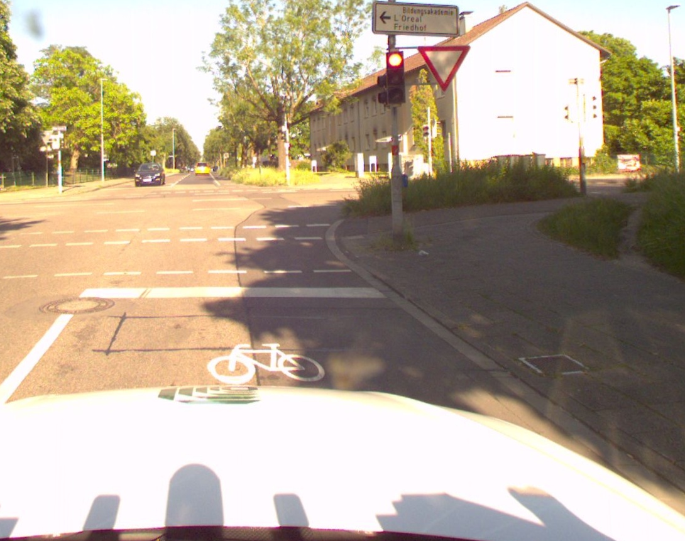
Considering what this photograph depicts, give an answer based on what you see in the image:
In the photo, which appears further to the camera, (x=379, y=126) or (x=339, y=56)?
(x=379, y=126)

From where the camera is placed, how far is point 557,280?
24.6 feet

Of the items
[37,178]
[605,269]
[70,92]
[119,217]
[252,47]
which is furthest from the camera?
[70,92]

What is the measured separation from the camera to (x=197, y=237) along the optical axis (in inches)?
444

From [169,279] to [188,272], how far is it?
0.41 meters

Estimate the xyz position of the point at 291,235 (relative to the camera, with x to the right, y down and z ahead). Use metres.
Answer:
(-1.03, -0.63, 11.69)

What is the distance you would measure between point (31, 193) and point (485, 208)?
24699 millimetres

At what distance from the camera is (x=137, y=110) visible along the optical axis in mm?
49186

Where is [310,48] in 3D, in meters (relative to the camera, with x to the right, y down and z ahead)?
(-1.80, -12.42, 33.96)

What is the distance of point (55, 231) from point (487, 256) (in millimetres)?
8856

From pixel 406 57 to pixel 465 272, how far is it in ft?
167

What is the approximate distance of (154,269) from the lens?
322 inches

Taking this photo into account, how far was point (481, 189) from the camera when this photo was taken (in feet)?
50.0

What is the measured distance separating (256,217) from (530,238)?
6.99 m

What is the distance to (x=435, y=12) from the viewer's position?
987cm

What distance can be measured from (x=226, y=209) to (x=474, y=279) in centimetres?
1115

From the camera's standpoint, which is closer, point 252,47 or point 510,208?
point 510,208

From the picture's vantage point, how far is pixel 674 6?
114 feet

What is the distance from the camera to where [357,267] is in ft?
28.7

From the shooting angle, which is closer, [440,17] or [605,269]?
[605,269]

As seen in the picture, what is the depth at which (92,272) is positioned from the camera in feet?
25.7

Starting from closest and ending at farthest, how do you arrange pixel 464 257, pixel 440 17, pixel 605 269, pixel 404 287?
1. pixel 404 287
2. pixel 605 269
3. pixel 464 257
4. pixel 440 17

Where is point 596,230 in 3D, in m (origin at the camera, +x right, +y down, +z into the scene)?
(3.41, -0.63, 9.70)
